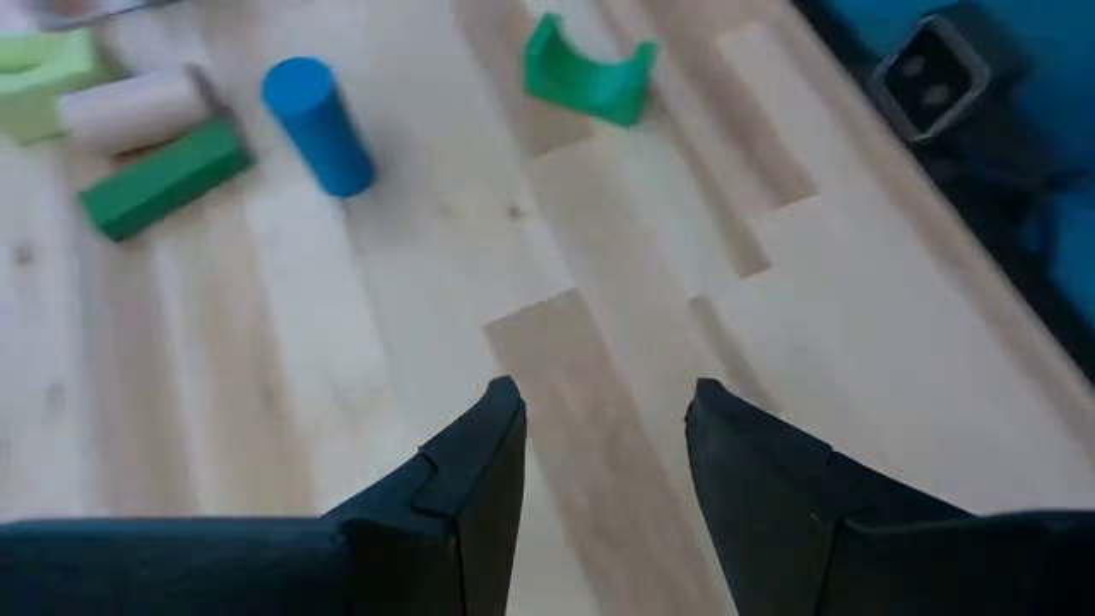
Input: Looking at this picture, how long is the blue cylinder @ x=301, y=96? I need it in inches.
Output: 2.5
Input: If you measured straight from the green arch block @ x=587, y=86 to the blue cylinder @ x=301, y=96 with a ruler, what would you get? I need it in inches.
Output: 5.4
